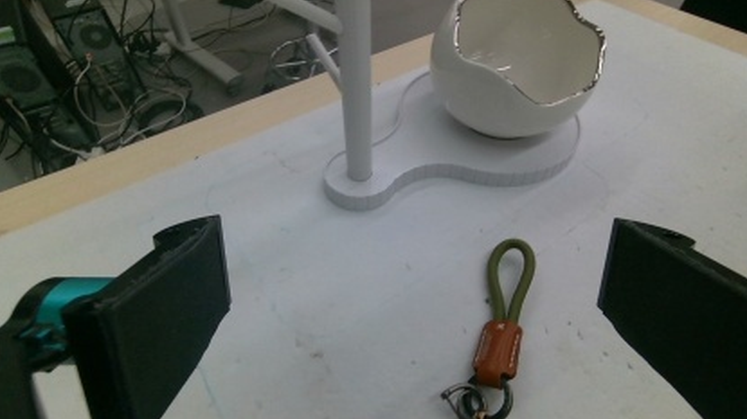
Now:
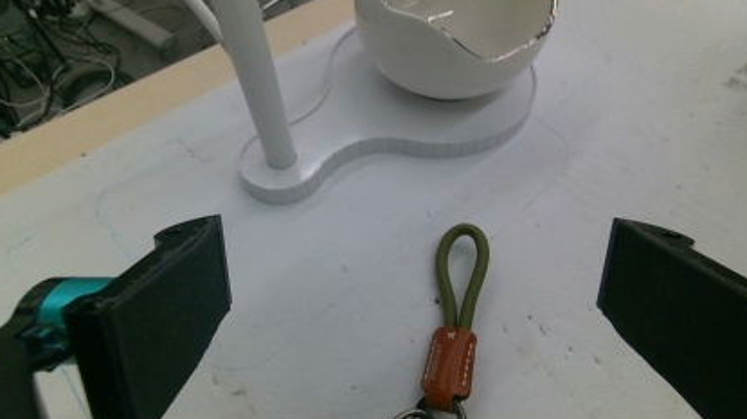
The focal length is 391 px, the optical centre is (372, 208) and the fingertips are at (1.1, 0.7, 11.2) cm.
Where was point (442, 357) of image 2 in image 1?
[493, 342]
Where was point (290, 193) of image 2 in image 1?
[366, 201]
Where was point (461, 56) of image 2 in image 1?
[519, 100]
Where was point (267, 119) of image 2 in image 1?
[357, 137]
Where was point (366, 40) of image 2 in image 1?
[437, 83]
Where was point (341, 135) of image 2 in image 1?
[410, 159]
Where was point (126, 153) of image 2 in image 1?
[230, 160]
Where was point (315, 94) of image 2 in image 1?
[388, 124]
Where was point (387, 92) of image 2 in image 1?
[450, 127]
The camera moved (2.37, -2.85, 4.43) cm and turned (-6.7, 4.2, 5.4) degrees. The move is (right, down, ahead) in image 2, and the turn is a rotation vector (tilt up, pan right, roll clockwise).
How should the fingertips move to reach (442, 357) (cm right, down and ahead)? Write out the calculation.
In image 1: (493, 342)
Lens distortion: small
With the camera's turn undone = (493, 342) rotated by (6.7, -4.2, -5.4) degrees = (468, 281)
Parallax in y = 281 - 357 = -76 px
Pixels from centre = 281 - 208 = 73 px
Depth = (focal length * move down - pixels from centre * move ahead) / parallax = (391 * (-2.85) - 73 * 4.43) / (-76) = (-1114.35 - 323.39) / (-76) = -1437.74 / (-76) = 18.9 cm
Right of the camera = (x - centre x) * depth / focal length = (442 - 372) * 18.9 / 391 = 3.4 cm
Down from the camera = (y - centre y) * depth / focal length = (357 - 208) * 18.9 / 391 = 7.2 cm
Offset = (right, down, depth) - fingertips = (3.4, 7.2, 18.9) - (1.1, 0.7, 11.2) = (2.3, 6.5, 7.7) cm
Is that point where the fingertips would close? no
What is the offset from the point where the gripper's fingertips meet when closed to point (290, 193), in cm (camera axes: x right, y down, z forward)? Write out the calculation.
In image 1: (366, 201)
Lens distortion: small
With the camera's turn undone = (366, 201) rotated by (6.7, -4.2, -5.4) degrees = (334, 157)
Parallax in x = 334 - 290 = 44 px
Pixels from centre = 334 - 372 = -38 px
Depth = (focal length * move right - pixels from centre * move ahead) / parallax = (391 * 2.37 - (-38) * 4.43) / 44 = (926.67 - (-168.34)) / 44 = 1095.01 / 44 = 24.9 cm
Right of the camera = (x - centre x) * depth / focal length = (290 - 372) * 24.9 / 391 = -5.2 cm
Down from the camera = (y - centre y) * depth / focal length = (193 - 208) * 24.9 / 391 = -1.0 cm
Offset = (right, down, depth) - fingertips = (-5.2, -1.0, 24.9) - (1.1, 0.7, 11.2) = (-6.3, -1.7, 13.7) cm
Is that point where the fingertips would close? no
